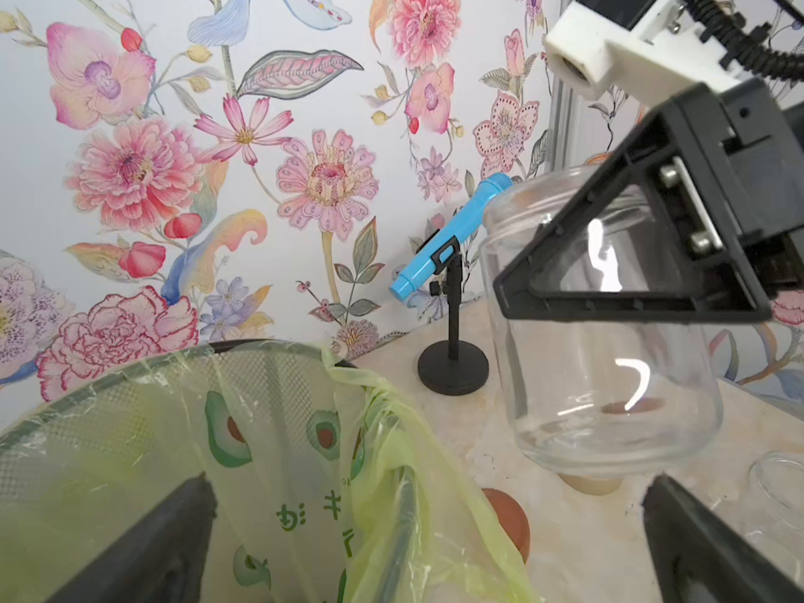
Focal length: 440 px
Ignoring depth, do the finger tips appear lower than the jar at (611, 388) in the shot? yes
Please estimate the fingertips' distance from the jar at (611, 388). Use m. 0.083
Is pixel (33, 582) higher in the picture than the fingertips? no
